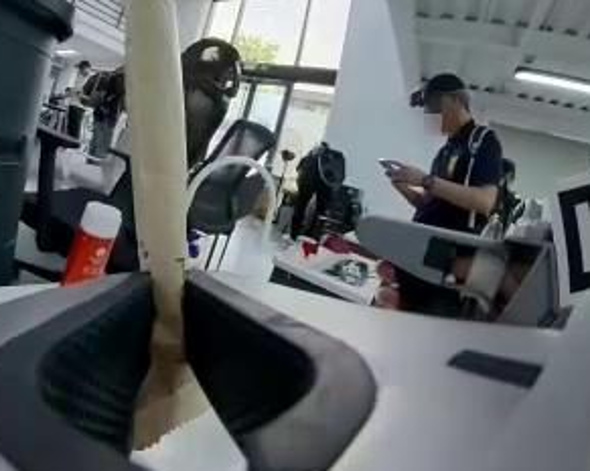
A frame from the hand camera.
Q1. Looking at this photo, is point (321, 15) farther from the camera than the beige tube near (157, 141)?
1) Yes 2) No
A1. 1)

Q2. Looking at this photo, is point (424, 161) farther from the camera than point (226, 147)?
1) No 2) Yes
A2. 2)

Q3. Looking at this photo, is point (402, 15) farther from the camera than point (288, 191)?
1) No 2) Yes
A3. 1)

